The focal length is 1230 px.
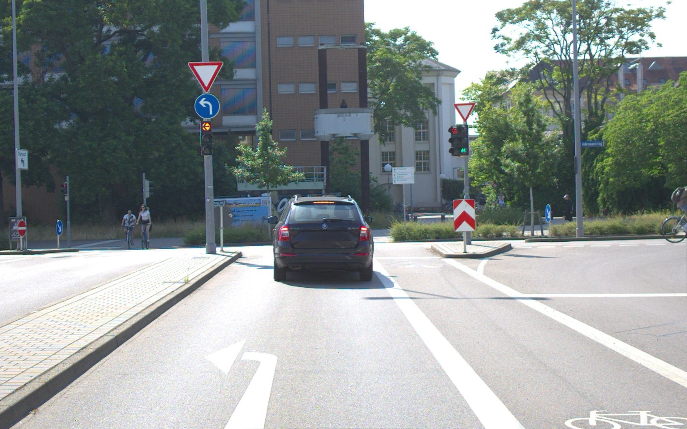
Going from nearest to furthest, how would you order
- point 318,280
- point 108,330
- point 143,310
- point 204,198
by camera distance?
point 108,330, point 143,310, point 318,280, point 204,198

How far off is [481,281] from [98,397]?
41.8 ft

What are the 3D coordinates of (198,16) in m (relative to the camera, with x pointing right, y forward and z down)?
(-8.08, 69.36, -10.88)

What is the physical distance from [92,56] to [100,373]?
6580 centimetres

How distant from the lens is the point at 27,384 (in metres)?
8.91

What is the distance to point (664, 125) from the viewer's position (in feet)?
195

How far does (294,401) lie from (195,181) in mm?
61640

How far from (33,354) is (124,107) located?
195ft

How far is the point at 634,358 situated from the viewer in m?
11.3

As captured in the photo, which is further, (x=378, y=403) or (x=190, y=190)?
(x=190, y=190)

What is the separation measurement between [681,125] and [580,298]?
4509 cm

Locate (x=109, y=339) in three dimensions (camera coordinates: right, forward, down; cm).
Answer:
(-220, 1165, 122)

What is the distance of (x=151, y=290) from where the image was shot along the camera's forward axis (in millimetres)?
17446

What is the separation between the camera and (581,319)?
1475cm

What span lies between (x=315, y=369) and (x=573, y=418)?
9.49ft

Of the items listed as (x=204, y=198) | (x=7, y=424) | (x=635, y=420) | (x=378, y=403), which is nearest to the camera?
(x=7, y=424)

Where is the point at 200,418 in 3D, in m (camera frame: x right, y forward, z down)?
(-0.95, 8.27, 1.39)

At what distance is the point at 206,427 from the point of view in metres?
7.90

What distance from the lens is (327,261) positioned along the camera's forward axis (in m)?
20.4

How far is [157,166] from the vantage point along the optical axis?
68497 millimetres

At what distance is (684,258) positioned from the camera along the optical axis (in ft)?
89.4

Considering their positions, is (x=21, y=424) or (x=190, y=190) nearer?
(x=21, y=424)
